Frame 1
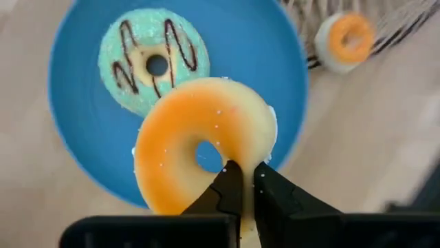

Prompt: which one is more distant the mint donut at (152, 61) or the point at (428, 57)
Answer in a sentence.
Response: Of the mint donut at (152, 61) and the point at (428, 57), the one farther from the camera is the point at (428, 57).

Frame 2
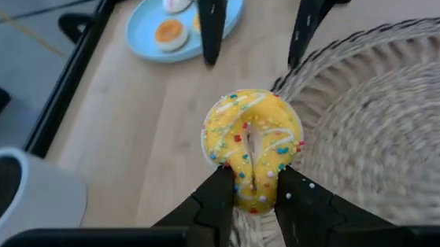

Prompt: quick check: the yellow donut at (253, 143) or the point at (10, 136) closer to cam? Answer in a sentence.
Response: When the yellow donut at (253, 143) and the point at (10, 136) are compared by distance to the camera, the closer is the yellow donut at (253, 143).

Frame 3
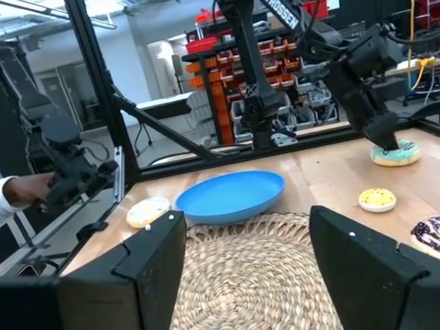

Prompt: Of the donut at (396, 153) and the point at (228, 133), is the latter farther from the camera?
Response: yes

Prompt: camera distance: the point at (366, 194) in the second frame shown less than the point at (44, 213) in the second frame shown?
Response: yes

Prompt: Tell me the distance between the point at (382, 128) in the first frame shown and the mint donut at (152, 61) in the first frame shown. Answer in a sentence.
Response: The straight-line distance between the point at (382, 128) in the first frame shown and the mint donut at (152, 61) in the first frame shown is 232 mm.

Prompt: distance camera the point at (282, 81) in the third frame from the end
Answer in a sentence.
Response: Measured from the camera, the point at (282, 81) in the third frame from the end is 189 mm away.

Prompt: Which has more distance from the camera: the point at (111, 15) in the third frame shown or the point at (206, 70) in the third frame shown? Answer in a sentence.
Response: As for the point at (206, 70) in the third frame shown and the point at (111, 15) in the third frame shown, the farther away is the point at (111, 15) in the third frame shown.

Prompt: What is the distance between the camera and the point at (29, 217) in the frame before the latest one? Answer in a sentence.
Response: The range from the camera to the point at (29, 217) in the frame before the latest one is 222 mm.

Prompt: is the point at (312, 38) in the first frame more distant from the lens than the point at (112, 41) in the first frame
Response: yes

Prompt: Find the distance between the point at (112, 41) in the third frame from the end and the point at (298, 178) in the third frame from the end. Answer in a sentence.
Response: The actual distance between the point at (112, 41) in the third frame from the end and the point at (298, 178) in the third frame from the end is close to 206 mm.

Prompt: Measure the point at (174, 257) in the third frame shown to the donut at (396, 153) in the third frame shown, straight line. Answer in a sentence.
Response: The segment joining the point at (174, 257) in the third frame shown and the donut at (396, 153) in the third frame shown has a length of 556 mm.

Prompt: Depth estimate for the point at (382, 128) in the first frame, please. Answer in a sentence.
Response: The distance from the camera to the point at (382, 128) in the first frame is 227 mm.

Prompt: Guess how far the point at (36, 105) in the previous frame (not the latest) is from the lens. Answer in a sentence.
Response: The depth of the point at (36, 105) in the previous frame (not the latest) is 1855 mm.

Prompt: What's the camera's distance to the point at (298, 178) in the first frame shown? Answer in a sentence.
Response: The distance from the camera to the point at (298, 178) in the first frame shown comes out to 225 mm.

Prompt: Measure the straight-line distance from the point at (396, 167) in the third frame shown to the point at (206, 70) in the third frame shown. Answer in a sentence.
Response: From the point at (396, 167) in the third frame shown to the point at (206, 70) in the third frame shown it is 2078 mm.

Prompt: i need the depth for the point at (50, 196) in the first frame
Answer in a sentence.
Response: Along the camera's viewing axis, the point at (50, 196) in the first frame is 205 mm out.

